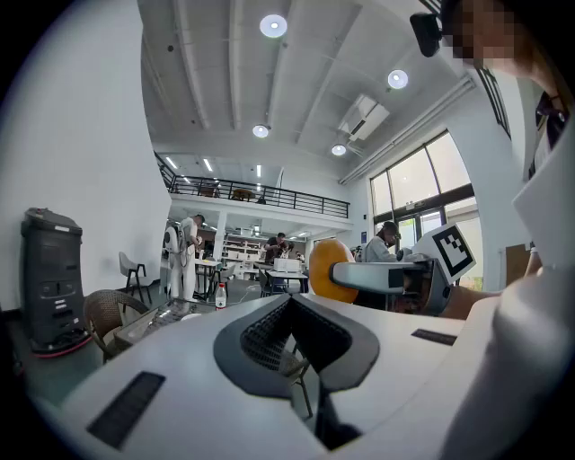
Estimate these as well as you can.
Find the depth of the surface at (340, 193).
5.85 m

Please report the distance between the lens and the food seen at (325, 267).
0.15 m

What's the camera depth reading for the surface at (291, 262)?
2.51 m

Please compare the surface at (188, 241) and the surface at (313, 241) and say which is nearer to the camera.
The surface at (188, 241)

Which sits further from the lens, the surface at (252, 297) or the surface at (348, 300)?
The surface at (252, 297)

